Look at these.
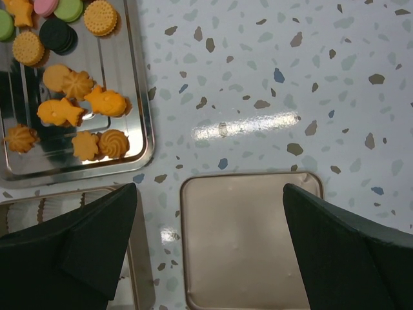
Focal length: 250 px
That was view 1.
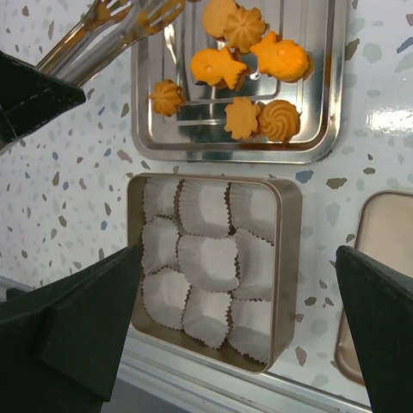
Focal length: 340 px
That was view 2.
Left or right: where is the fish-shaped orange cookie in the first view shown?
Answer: left
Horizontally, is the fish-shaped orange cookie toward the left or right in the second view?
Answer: right
